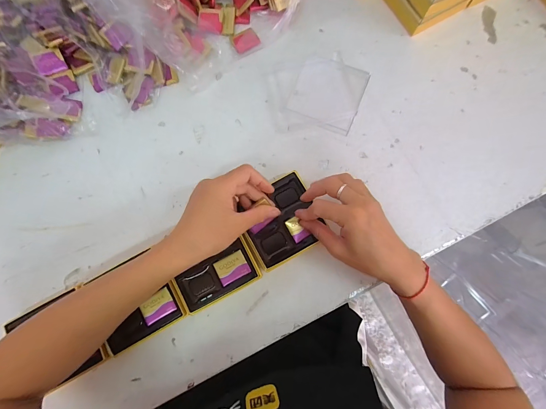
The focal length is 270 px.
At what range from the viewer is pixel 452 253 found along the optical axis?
697mm

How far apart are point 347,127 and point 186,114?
0.23 metres

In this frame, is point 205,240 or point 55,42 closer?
point 205,240

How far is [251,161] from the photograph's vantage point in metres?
0.38

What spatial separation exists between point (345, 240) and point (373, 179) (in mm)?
131

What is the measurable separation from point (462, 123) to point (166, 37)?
1.420 ft

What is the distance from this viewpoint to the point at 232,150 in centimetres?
38.5

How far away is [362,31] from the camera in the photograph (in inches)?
16.41

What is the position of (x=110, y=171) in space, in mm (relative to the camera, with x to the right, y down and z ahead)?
(-233, -48, 382)

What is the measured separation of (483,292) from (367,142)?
55.5 cm

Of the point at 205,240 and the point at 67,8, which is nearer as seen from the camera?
the point at 205,240

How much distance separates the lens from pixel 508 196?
1.194 feet

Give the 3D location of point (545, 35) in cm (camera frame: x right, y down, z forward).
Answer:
(41.9, -26.0, 40.7)

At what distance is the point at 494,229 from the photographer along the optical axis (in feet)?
2.07

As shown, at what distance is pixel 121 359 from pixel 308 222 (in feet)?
0.98

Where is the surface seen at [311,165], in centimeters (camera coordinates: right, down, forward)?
(5.5, -5.6, 37.5)

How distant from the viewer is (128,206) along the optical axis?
373mm

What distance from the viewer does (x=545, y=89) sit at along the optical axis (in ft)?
1.27

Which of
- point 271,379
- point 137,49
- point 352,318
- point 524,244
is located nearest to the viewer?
point 271,379

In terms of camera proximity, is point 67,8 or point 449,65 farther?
point 449,65

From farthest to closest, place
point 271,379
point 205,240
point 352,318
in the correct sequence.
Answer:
1. point 352,318
2. point 271,379
3. point 205,240

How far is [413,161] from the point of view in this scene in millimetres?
372

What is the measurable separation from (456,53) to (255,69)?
307 millimetres
